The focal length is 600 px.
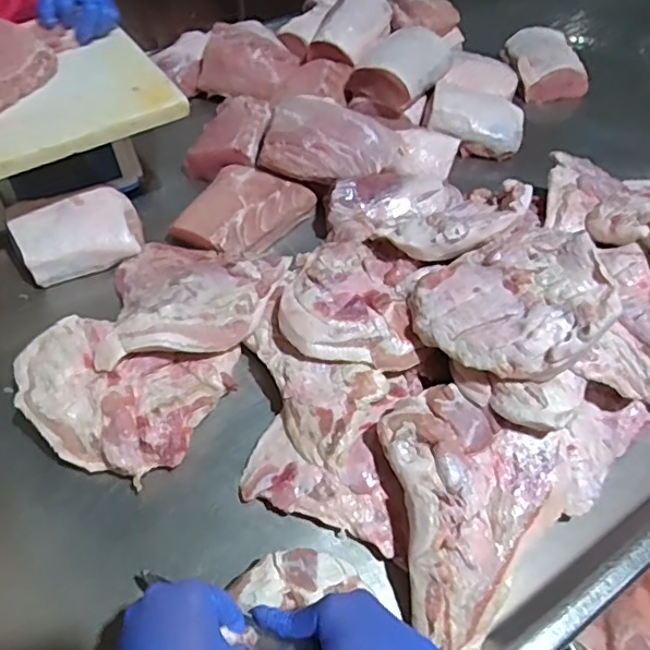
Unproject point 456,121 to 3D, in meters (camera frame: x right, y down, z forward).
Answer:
(0.217, -0.337, 1.001)

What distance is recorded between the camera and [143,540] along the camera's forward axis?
616 millimetres

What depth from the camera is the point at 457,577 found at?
0.551m

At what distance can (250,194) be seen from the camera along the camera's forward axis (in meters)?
0.857

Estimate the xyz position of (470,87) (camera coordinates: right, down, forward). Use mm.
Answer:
(258, -420, 1072)

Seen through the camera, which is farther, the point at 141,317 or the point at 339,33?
the point at 339,33

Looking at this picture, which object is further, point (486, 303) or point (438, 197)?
point (438, 197)

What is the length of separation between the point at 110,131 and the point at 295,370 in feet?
1.253

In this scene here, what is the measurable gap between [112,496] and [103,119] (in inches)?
18.00

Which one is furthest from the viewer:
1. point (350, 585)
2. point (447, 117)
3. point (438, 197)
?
point (447, 117)

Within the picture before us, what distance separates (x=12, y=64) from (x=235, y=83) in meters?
0.400

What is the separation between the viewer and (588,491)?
0.620 metres

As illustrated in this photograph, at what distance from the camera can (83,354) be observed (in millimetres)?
671

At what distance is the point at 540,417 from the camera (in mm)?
588

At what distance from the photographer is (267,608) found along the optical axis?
51.3 centimetres

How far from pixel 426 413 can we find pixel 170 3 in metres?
2.340

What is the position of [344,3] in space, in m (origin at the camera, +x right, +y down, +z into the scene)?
(0.034, -0.576, 1.085)

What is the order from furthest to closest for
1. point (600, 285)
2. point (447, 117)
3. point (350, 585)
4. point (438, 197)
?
point (447, 117), point (438, 197), point (600, 285), point (350, 585)

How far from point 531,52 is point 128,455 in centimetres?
103.6

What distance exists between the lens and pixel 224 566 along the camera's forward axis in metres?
0.592

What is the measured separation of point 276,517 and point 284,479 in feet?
0.139

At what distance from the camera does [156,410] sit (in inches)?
25.41
